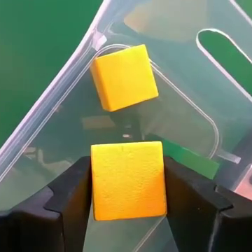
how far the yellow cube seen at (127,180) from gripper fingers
20 millimeters
